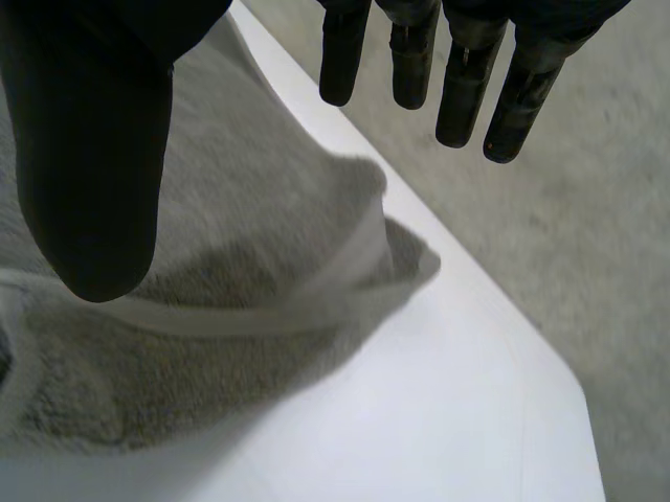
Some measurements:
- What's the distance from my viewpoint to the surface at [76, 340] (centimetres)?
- 17.2 cm
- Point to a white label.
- White label not found
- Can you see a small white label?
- Nope
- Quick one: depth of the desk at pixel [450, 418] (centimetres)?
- 31.6 cm
